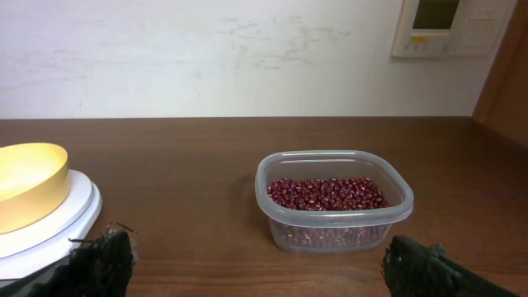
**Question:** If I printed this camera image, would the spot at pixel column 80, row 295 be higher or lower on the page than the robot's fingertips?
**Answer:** lower

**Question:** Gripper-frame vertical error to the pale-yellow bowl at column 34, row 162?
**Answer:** down 80 millimeters

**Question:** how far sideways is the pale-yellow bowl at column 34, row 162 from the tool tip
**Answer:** left 282 millimeters

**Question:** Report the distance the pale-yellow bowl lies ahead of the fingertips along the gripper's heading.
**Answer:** approx. 216 millimeters

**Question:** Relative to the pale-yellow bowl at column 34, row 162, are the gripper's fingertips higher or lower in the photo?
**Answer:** lower

